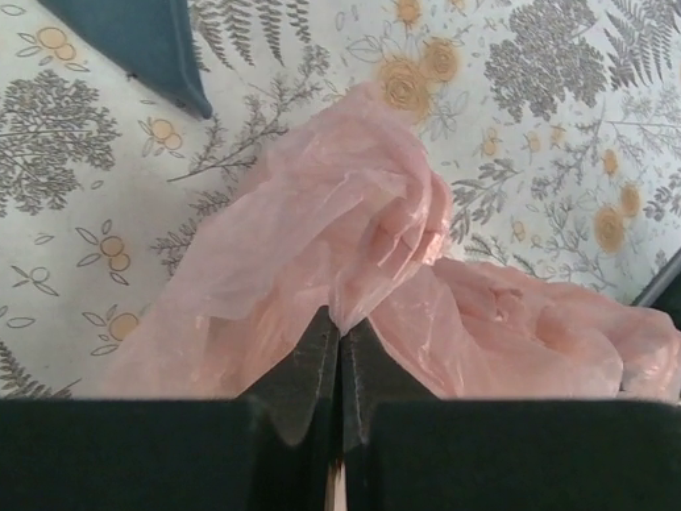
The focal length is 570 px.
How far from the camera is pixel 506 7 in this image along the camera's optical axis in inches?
15.92

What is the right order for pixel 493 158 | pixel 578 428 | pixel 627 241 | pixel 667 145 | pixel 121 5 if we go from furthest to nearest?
1. pixel 667 145
2. pixel 627 241
3. pixel 493 158
4. pixel 121 5
5. pixel 578 428

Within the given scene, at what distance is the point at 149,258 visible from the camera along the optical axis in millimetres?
265

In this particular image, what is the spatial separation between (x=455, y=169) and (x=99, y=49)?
219 millimetres

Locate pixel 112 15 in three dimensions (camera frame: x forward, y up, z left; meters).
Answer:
(0.251, 0.108, 0.102)

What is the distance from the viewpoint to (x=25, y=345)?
0.778ft

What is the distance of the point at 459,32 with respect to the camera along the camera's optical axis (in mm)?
378

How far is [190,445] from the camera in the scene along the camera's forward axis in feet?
0.11

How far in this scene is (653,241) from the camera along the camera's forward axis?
483 mm

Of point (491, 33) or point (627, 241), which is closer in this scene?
point (491, 33)

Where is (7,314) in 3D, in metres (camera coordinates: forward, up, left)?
(0.234, -0.024, 0.137)

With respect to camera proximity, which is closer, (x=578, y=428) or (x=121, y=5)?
(x=578, y=428)

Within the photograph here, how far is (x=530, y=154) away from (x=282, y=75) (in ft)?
0.65

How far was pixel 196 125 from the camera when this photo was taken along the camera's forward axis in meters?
0.28

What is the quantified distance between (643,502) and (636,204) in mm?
504

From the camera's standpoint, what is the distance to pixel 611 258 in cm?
45.0

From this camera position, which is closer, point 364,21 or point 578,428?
point 578,428

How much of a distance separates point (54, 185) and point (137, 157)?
0.124 feet

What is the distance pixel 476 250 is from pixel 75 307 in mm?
241

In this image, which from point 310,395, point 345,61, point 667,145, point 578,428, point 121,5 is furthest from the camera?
point 667,145

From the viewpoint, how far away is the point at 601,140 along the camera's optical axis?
17.81 inches

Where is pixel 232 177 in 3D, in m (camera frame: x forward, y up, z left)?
(0.289, 0.040, 0.055)

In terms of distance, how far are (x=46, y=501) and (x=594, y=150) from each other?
0.48m
